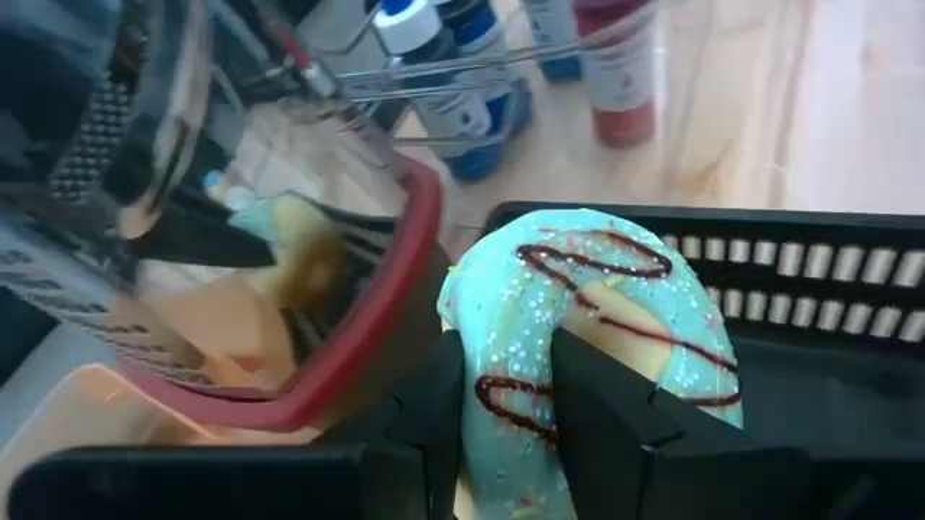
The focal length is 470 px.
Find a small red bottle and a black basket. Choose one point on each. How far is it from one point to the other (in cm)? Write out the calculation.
Small red bottle: at (617, 67), depth ≈ 20.9 cm
Black basket: at (811, 275), depth ≈ 14.3 cm
Difference in the image plane ≈ 10.0 cm
Depth difference = 20.9 - 14.3 = 6.6 cm
Total distance = √(difference in the image plane² + depth difference²) = √(10.0² + 6.6²) = 12.0 cm
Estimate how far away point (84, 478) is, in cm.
3.4
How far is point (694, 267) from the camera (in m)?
0.16
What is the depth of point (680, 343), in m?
0.10
